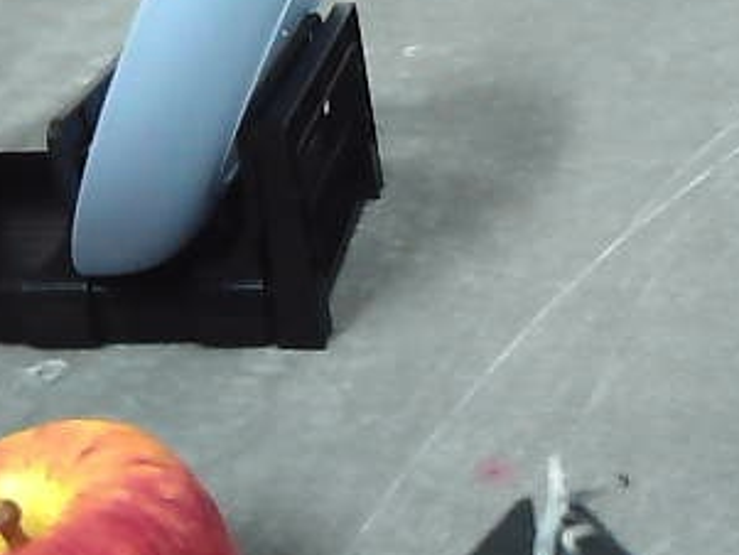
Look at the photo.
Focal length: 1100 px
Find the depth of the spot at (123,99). 11.6 inches
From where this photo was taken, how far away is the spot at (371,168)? 18.1 inches
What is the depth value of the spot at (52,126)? 14.4 inches
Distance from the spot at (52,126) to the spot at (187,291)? 2.5 inches
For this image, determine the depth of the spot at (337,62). 15.4 inches
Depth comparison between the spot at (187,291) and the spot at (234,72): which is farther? the spot at (187,291)
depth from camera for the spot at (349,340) 14.9 inches
